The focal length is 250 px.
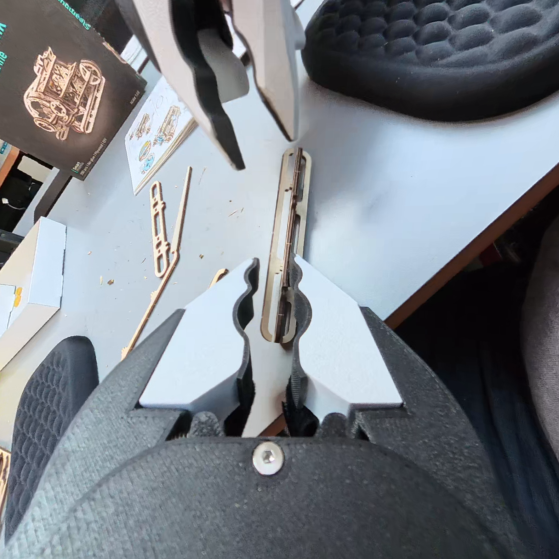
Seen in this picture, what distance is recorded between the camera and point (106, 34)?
102.6cm

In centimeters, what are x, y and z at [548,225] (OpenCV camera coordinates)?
(17.5, -3.5, 16.9)

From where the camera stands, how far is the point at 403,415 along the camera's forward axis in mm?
62

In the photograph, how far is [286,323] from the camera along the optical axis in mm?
144

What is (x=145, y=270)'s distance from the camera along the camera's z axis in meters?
0.25

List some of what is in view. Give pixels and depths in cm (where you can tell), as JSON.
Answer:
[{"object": "kit box", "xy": [39, 77], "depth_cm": 33.5}, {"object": "booklet", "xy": [157, 143], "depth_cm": 31.3}, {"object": "thin strip", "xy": [180, 214], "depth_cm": 24.1}, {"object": "grey table", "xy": [383, 191], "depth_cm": 14.4}, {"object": "slotted wooden bar", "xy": [276, 241], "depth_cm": 15.7}, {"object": "white box", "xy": [29, 280]}]

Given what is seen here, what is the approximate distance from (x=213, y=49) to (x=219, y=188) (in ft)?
0.31

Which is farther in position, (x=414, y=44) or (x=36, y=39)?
(x=36, y=39)

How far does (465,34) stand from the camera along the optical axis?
0.410 feet

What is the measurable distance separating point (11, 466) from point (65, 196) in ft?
1.41

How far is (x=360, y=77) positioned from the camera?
0.521 ft

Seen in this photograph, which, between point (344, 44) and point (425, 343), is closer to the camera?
point (344, 44)

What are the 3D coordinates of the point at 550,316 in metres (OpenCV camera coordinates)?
(0.145, 0.020, 0.138)

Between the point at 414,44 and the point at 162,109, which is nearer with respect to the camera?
the point at 414,44

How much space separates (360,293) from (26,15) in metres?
0.50

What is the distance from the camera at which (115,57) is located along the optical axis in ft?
1.18

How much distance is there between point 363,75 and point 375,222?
0.09 metres

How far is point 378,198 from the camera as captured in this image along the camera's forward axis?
0.14 meters
